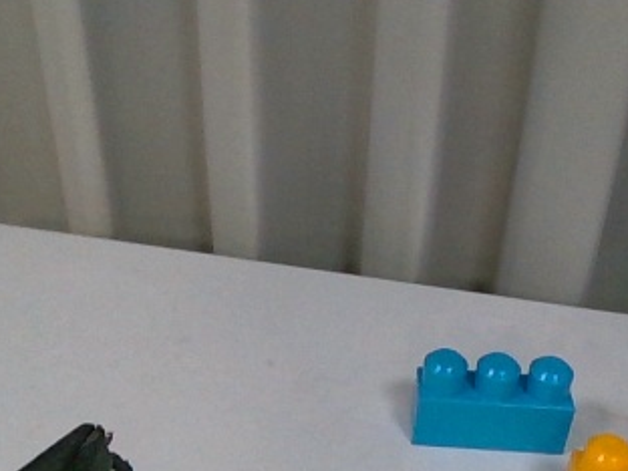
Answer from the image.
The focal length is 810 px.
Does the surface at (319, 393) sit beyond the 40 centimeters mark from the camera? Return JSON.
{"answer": true}
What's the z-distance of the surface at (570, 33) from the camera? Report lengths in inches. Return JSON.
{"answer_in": 23.5}
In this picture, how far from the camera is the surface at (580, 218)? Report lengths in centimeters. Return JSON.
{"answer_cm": 65.2}
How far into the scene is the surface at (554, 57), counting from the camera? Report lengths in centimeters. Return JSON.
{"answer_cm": 60.8}
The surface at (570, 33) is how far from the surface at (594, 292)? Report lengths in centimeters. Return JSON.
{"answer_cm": 23.7}
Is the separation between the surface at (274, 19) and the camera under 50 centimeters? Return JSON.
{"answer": false}
